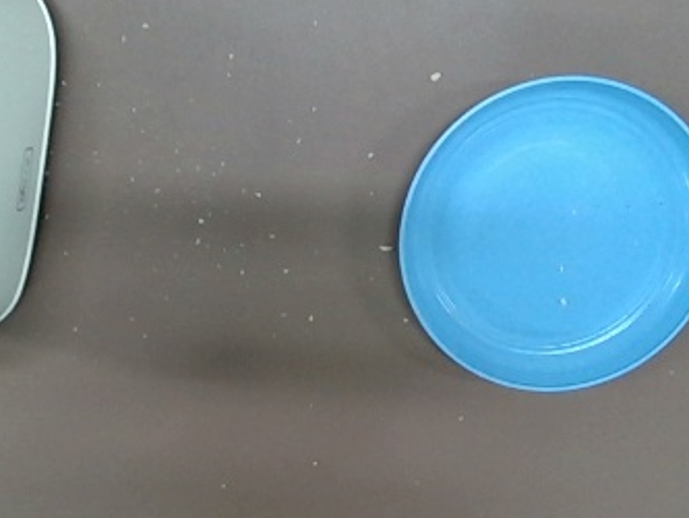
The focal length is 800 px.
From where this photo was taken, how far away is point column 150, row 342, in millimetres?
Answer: Estimated at 537 mm.
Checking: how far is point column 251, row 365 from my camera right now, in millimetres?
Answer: Roughly 541 mm from the viewpoint.
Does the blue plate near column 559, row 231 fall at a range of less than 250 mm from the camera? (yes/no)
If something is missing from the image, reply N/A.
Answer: no
